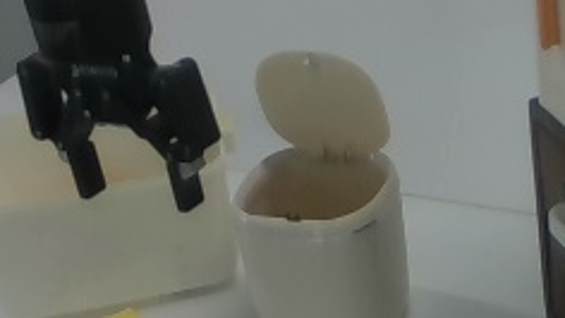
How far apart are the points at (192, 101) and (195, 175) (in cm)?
5.6
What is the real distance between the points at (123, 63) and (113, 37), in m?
0.022
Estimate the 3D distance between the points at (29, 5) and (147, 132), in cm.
10.7
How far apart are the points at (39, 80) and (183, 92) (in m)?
0.127
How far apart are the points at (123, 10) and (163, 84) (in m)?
0.053
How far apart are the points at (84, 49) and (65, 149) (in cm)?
10.9
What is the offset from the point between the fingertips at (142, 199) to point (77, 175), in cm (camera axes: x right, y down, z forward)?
-4.6, -1.7, 0.8
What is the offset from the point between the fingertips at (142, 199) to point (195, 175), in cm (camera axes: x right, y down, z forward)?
4.2, -1.4, -4.2
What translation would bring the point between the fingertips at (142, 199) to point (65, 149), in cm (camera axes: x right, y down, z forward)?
-5.3, -3.5, -0.1
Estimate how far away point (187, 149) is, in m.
0.934
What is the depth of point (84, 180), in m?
1.018
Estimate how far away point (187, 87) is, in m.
0.927
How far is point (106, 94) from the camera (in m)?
0.942
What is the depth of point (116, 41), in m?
0.919
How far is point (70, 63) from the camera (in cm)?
92.1
